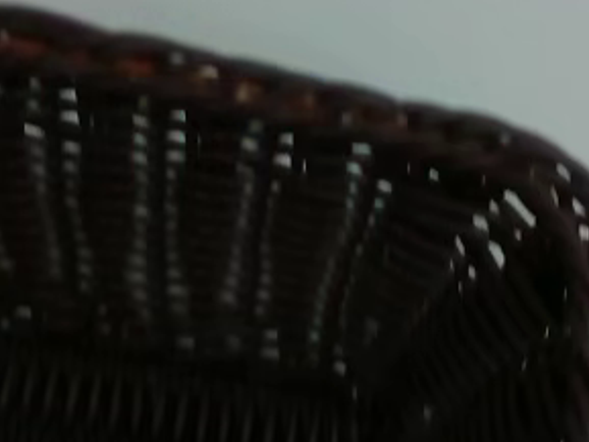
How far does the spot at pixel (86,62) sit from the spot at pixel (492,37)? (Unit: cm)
18.9 centimetres

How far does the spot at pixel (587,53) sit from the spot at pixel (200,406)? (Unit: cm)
18.9 centimetres

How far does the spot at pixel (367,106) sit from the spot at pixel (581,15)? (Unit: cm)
18.2 centimetres

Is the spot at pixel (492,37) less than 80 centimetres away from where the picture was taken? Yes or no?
yes

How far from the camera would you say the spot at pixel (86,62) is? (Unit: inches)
Depth: 11.4 inches.

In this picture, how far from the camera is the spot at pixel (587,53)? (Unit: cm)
Its depth is about 43.5 centimetres.

